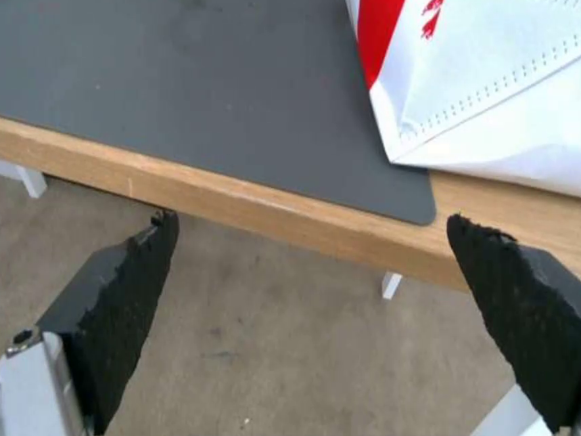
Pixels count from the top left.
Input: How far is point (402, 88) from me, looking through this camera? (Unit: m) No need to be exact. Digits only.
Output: 0.21
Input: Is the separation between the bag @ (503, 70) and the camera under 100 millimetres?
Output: no
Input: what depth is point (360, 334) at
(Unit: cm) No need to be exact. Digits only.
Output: 104
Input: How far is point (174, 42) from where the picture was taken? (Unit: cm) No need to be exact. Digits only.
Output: 30
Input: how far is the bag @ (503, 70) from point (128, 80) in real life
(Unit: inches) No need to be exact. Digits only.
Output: 10
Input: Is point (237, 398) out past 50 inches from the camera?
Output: no
